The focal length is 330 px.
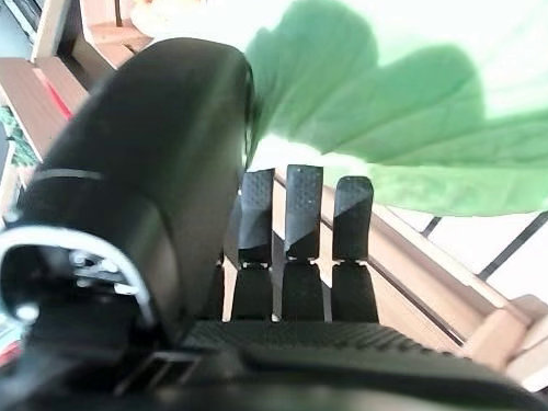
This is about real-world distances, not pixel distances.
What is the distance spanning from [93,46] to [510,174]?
0.77 meters

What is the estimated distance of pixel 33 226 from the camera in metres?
0.05

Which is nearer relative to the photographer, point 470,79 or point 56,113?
point 470,79

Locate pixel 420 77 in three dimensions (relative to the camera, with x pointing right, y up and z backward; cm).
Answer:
(5.6, 4.9, -13.2)

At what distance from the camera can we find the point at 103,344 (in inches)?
1.89

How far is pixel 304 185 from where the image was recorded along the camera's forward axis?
126 mm

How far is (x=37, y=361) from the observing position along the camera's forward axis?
0.154ft

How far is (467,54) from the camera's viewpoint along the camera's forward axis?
0.432ft

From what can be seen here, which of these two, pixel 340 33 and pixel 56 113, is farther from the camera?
pixel 56 113

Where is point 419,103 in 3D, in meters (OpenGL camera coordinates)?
(0.057, 0.040, -0.133)

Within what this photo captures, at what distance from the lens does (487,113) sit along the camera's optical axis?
0.443 ft

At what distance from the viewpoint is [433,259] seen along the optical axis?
1.225 ft

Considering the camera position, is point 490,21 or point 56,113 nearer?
point 490,21

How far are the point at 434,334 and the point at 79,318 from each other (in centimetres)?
32.4

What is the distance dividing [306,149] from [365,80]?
0.03m

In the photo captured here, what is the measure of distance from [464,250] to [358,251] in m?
0.28

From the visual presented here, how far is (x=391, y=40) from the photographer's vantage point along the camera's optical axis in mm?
130

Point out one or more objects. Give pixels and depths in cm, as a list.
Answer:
- green leaf [440, 106]: 13.4 cm
